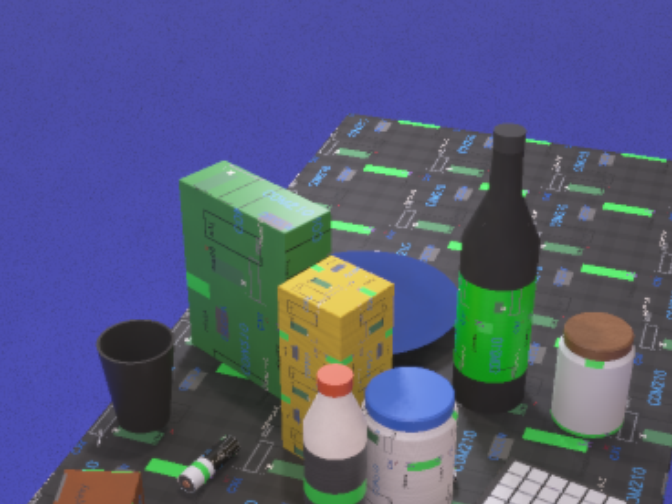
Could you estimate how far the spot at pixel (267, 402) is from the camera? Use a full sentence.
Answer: Along the camera's viewing axis, the spot at pixel (267, 402) is 1252 mm out.
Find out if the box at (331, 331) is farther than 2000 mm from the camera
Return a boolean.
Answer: False
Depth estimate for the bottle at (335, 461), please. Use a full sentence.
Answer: From where the picture was taken, the bottle at (335, 461) is about 1020 mm away.
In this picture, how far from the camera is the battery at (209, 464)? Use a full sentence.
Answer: Seen from the camera, the battery at (209, 464) lies at a depth of 1141 mm.
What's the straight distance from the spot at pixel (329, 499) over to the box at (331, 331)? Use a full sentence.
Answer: The direct distance between the spot at pixel (329, 499) and the box at (331, 331) works out to 146 mm.
